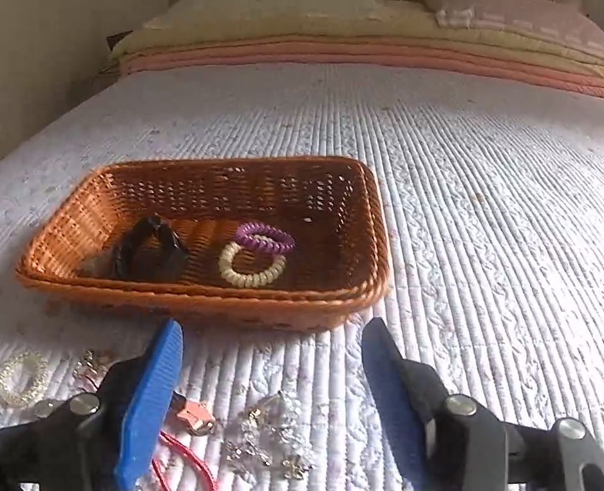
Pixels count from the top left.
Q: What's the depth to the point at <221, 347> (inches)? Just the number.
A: 11.2
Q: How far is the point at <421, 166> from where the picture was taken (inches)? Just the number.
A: 20.1
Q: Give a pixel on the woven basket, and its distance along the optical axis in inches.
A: <205, 294>, 9.6 in
